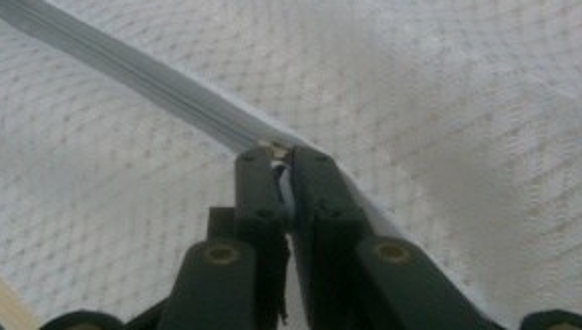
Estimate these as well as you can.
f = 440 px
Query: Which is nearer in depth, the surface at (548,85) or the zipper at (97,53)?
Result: The surface at (548,85).
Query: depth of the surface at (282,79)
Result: 15.6 cm.
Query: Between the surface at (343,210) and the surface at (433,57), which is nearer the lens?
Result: The surface at (343,210).
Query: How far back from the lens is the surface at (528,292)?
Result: 13.6 cm.
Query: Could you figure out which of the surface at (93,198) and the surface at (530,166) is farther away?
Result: The surface at (93,198).
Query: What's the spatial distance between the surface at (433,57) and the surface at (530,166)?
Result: 4.4 cm.
